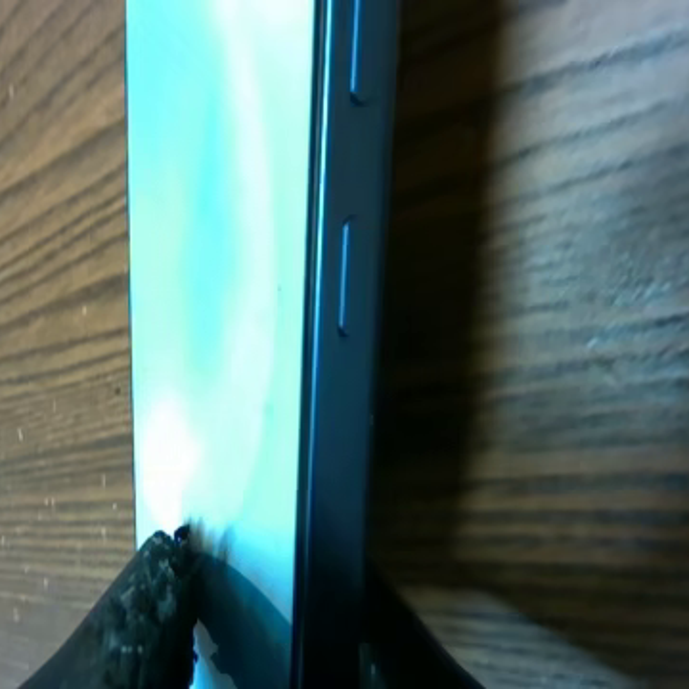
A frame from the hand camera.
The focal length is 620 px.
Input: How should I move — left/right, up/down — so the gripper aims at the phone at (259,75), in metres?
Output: Left 0.001 m, then up 0.069 m.
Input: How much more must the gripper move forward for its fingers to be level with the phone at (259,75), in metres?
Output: 0.006 m.
